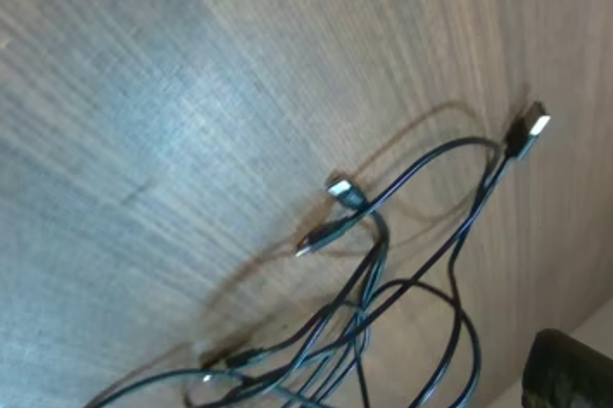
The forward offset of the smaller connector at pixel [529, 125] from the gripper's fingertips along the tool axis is 7.8 in.
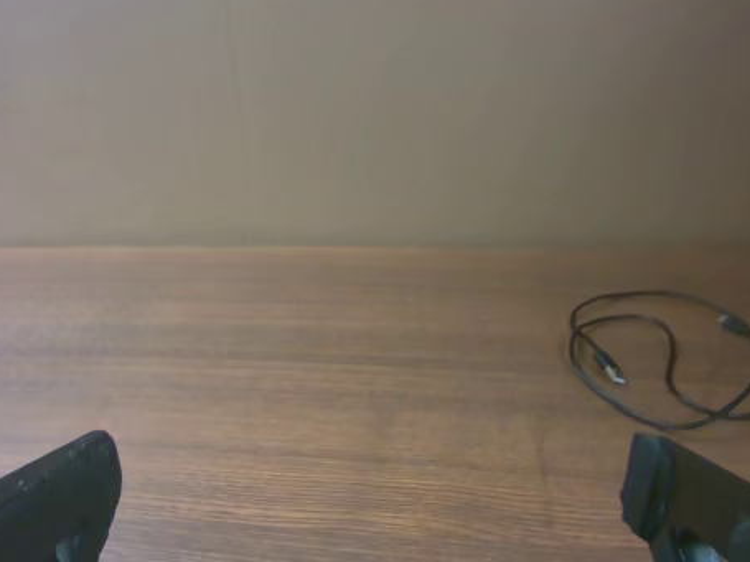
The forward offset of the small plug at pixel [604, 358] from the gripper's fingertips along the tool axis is 11.0 in.
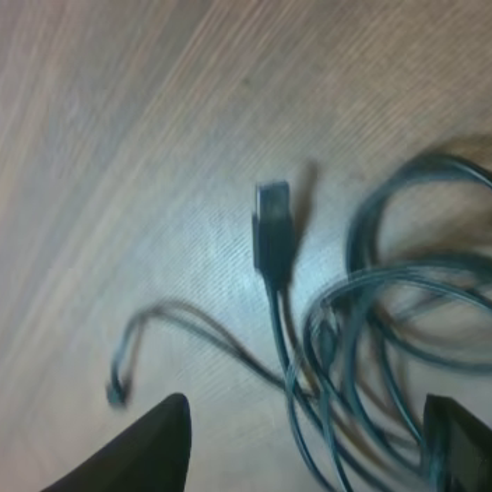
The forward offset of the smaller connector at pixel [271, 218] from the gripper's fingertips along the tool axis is 3.9 in.
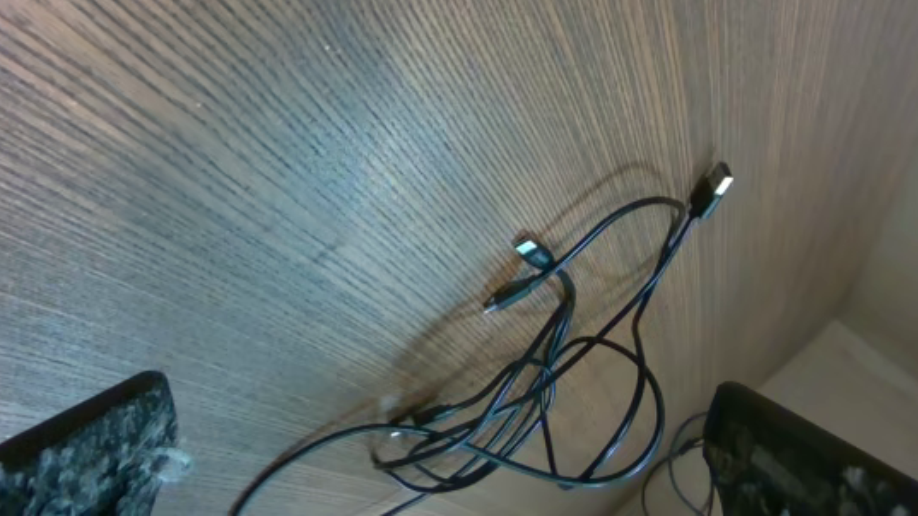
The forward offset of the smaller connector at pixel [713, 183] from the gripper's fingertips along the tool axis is 7.7 in.
